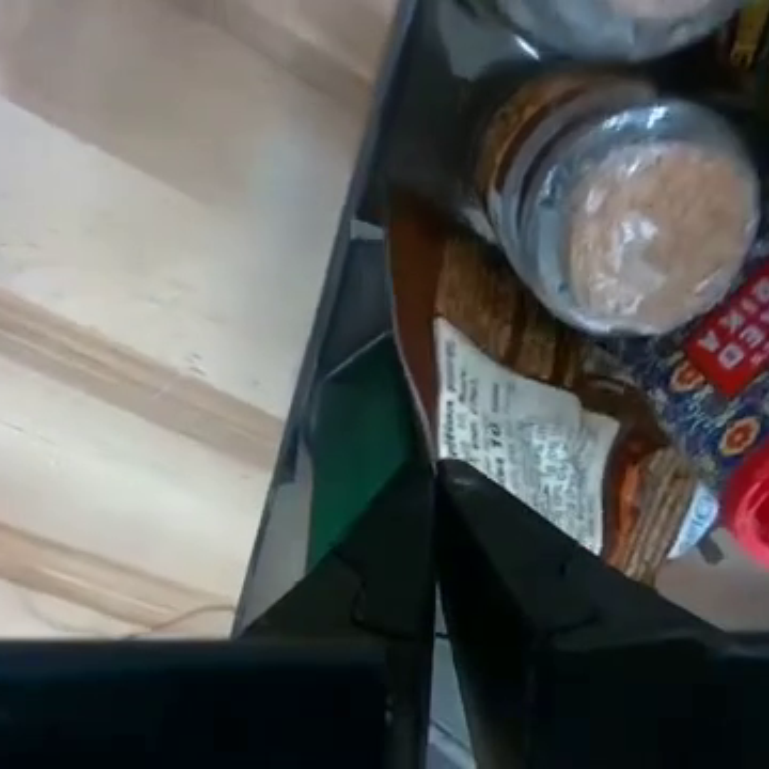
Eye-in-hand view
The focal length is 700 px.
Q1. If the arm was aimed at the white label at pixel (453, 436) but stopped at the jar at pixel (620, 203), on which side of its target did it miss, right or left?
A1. right

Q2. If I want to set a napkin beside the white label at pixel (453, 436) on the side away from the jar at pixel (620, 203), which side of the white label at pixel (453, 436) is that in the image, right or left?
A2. left

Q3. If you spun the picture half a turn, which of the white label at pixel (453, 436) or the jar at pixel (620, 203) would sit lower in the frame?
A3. the jar

